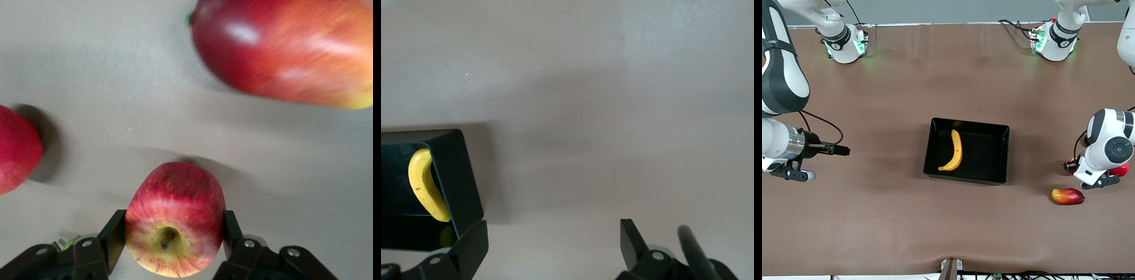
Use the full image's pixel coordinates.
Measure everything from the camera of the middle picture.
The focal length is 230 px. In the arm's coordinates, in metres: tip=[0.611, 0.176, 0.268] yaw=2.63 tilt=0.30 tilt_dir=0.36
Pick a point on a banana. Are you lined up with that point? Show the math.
Banana: pixel (425, 192)
Where the gripper would land: (590, 124)
Error right in the image ≈ -0.326 m
Error up in the image ≈ -0.139 m
Image right, in the arm's axes = (cos(yaw), sin(yaw)) = (cos(2.63), sin(2.63)) = (-0.872, 0.490)
Image up, in the arm's axes = (-sin(yaw), cos(yaw)) = (-0.490, -0.872)
Move = error right * image right + error up * image up = -0.326 * (-0.872, 0.490) + (-0.139) * (-0.490, -0.872) = (0.352, -0.039) m
Goal = tip + move = (0.611, 0.176) + (0.352, -0.039) = (0.963, 0.137) m
Length of the move = sqrt(0.352^2 + (-0.039)^2) = 0.354 m
Lined up (within 0.02 m)? 0.354 >= 0.02, so no
